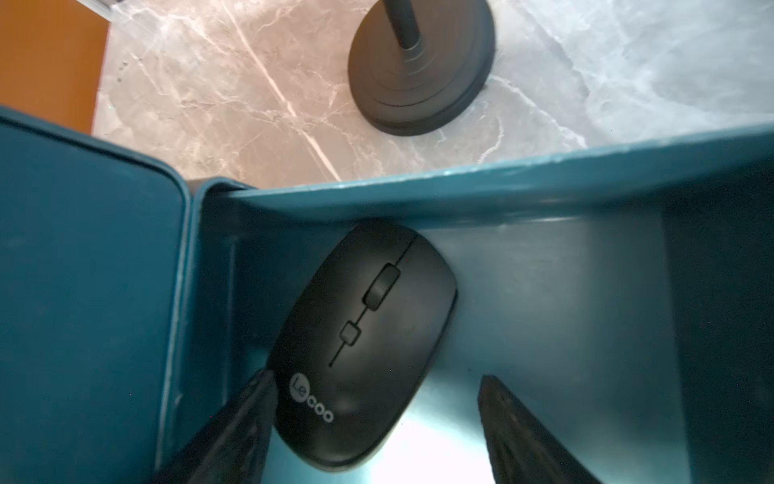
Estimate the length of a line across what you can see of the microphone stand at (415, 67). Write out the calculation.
Physical size ≈ 11.1 cm
Edge pixels: (347, 67), (491, 67)
Size in the image = 491 − 347 = 144 px
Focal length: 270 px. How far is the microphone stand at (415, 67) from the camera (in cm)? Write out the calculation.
Distance from the camera = focal length × physical size / size in the image = 270 × 11.1 / 144 = 20.8 cm
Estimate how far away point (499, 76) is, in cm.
19.2
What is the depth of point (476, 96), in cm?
19.7
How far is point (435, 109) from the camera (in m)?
0.19
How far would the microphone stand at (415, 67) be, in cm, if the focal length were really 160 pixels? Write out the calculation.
Distance from the camera = focal length × physical size / size in the image = 160 × 11.1 / 144 = 12.3 cm
